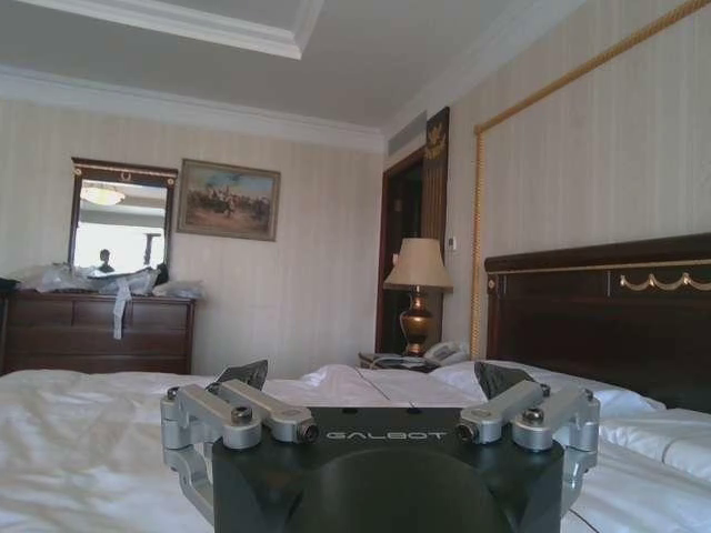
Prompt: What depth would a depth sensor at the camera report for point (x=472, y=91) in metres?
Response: 2.72 m

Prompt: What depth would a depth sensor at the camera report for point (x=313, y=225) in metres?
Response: 3.91 m

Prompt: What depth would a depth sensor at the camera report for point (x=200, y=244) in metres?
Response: 3.62 m

